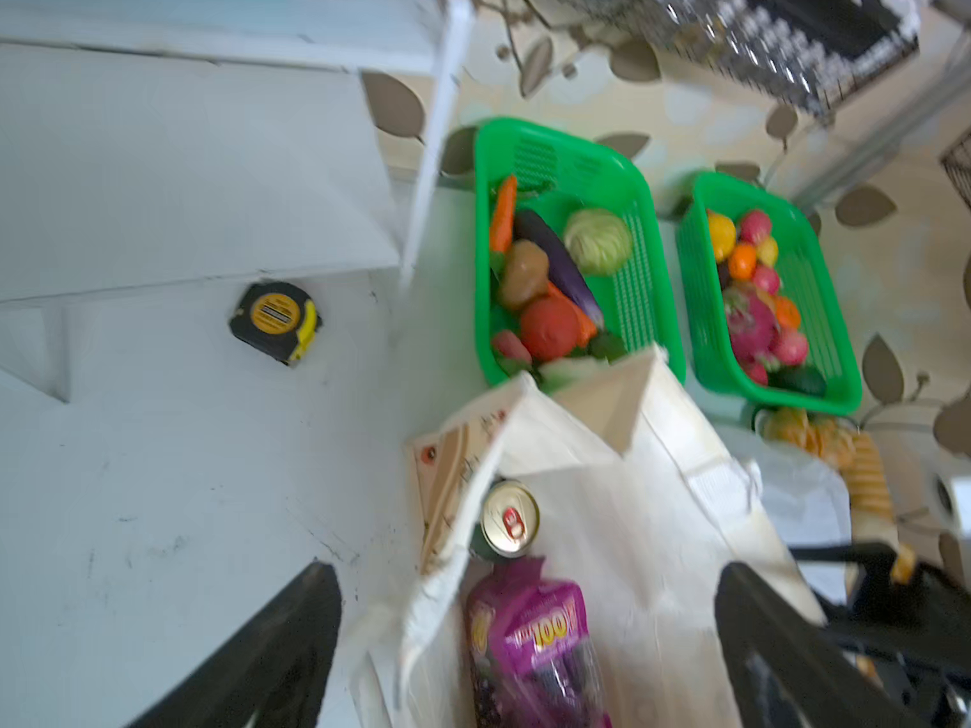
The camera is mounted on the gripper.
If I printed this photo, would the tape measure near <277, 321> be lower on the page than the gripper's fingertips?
No.

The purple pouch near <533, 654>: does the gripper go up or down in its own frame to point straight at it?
In the tool frame, the vertical direction toward the purple pouch near <533, 654> is down.

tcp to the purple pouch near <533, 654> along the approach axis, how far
Close to 12.5 cm.

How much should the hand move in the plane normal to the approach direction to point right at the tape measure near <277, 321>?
It's 24.9 cm left and 8.5 cm down in the gripper's frame.

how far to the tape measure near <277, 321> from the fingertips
42.5 cm in a straight line.

